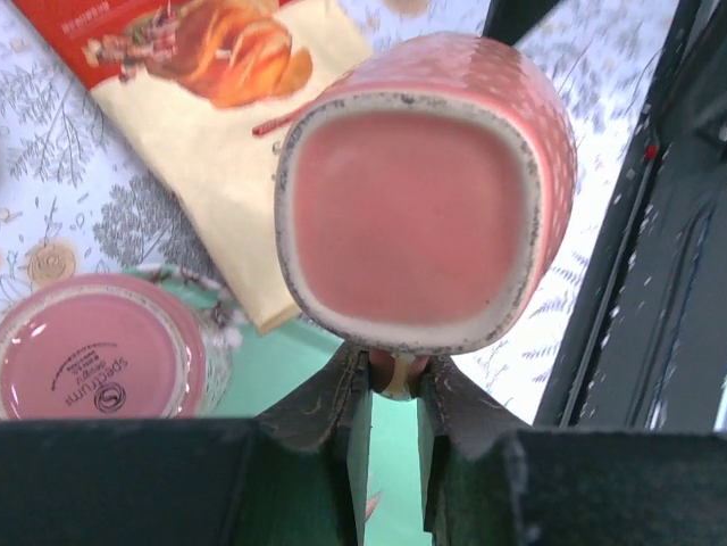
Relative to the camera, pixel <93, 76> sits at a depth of 32.1 centimetres.
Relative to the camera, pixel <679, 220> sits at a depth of 41.0 centimetres.
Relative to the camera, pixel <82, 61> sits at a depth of 32.3 centimetres.
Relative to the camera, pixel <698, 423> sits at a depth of 37.7 centimetres.
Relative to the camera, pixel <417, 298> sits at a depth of 8.2 centimetres.
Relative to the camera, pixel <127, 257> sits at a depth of 33.3 centimetres.
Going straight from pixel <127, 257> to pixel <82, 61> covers 12.6 centimetres.
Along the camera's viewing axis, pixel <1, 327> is 20.7 centimetres out.
